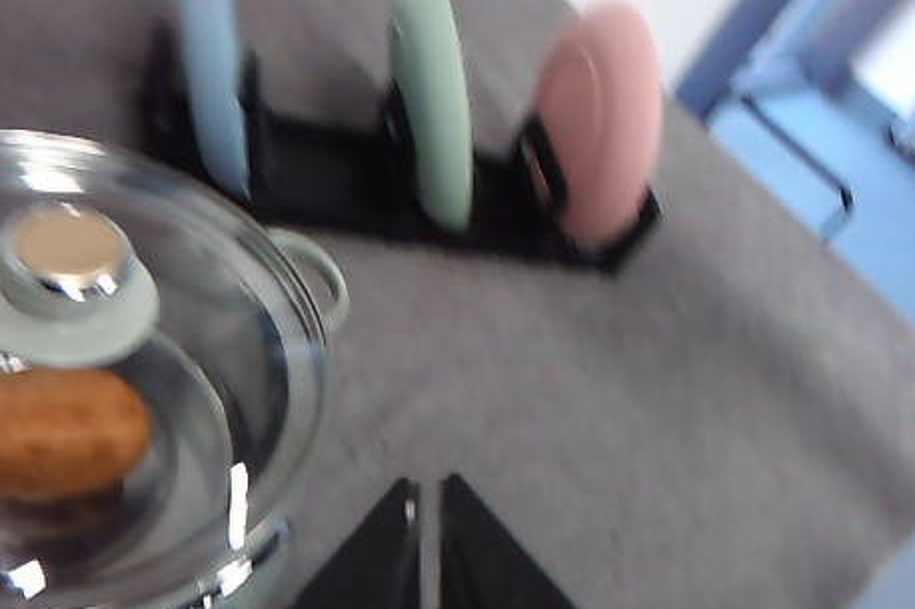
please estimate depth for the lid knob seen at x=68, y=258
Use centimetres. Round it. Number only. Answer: 33
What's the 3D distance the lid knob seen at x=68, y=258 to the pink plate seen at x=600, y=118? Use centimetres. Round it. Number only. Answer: 44
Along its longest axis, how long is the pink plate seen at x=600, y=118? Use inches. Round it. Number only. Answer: 7
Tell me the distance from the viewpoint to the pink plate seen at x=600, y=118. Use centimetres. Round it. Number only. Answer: 68
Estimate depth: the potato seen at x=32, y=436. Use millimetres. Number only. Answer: 389
